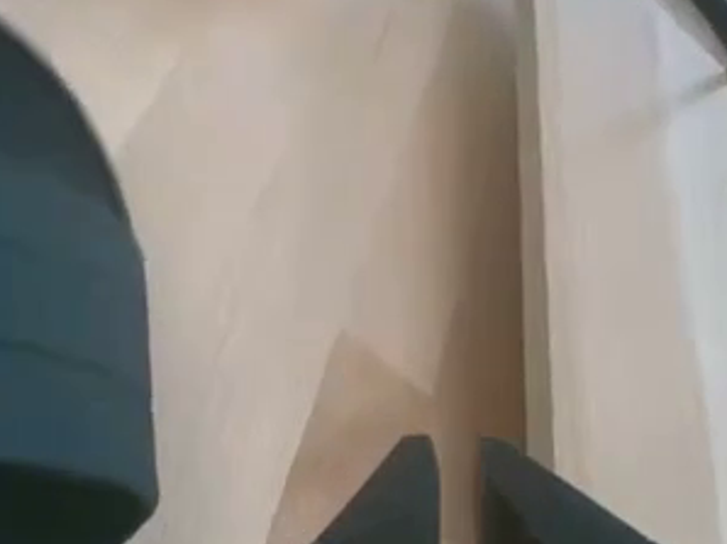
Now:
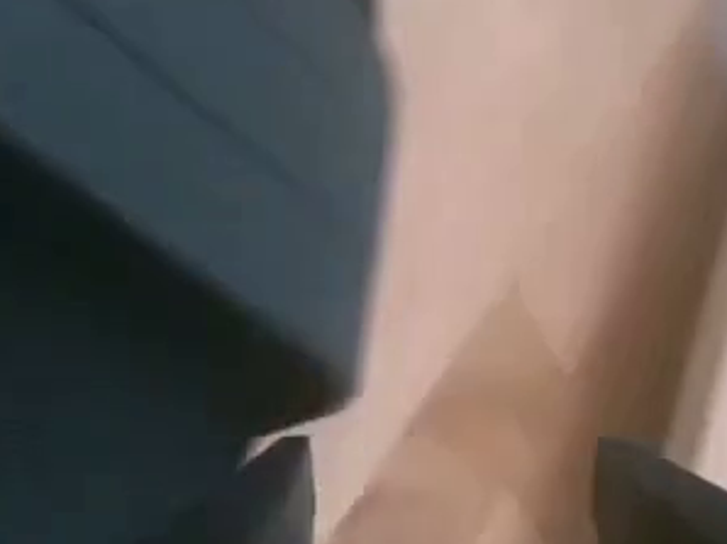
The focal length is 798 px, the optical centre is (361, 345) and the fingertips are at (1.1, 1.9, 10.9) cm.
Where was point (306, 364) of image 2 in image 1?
[117, 495]
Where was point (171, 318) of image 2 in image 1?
out of view
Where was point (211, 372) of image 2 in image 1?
[28, 520]
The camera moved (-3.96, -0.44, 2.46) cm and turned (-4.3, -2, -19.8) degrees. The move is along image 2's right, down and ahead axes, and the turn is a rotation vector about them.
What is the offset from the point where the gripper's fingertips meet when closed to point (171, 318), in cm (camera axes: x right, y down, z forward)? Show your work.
In image 1: out of view, so can't triangulate
Depth ≈ 11.9 cm
Right of the camera = (x - centre x) * depth / focal length = (171 - 361) * 11.9 / 798 = -2.8 cm
Down from the camera = (y - centre y) * depth / focal length = (318 - 345) * 11.9 / 798 = -0.4 cm
From the fingertips = (right, down, depth) - fingertips = (-2.8, -0.4, 11.9) - (1.1, 1.9, 10.9) = (-3.9, -2.3, 1.0) cm
Would the fingertips close on that exact spot? no
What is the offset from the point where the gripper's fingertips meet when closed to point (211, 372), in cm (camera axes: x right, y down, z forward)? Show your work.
In image 1: (28, 520)
Lens distortion: small
With the camera's turn undone = (28, 520) rotated by (4.3, 2, 19.8) degrees = (34, 342)
Shift in x = 34 - 211 = -177 px
Pixels from centre = 34 - 361 = -327 px
Depth = (focal length * move right - pixels from centre * move ahead) / shift = (798 * (-3.96) - (-327) * 2.46) / (-177) = (-3160.08 - (-804.42)) / (-177) = -2355.66 / (-177) = 13.3 cm
Right of the camera = (x - centre x) * depth / focal length = (211 - 361) * 13.3 / 798 = -2.5 cm
Down from the camera = (y - centre y) * depth / focal length = (372 - 345) * 13.3 / 798 = 0.5 cm
From the fingertips = (right, down, depth) - fingertips = (-2.5, 0.5, 13.3) - (1.1, 1.9, 10.9) = (-3.6, -1.4, 2.4) cm
Would the fingertips close on that exact spot? no
